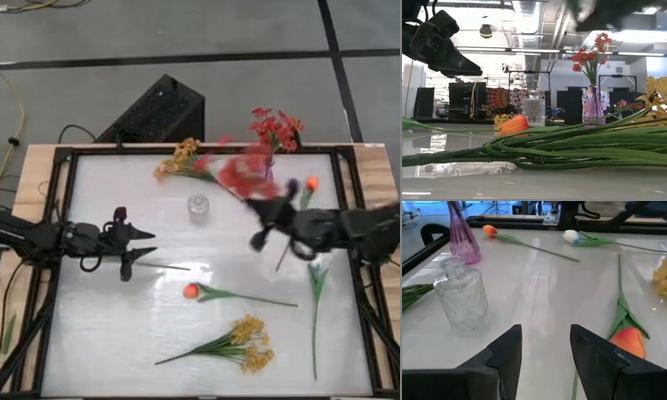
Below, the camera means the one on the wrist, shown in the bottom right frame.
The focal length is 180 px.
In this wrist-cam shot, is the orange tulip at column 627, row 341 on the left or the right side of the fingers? right
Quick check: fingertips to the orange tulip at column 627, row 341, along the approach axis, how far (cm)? about 9.5 cm
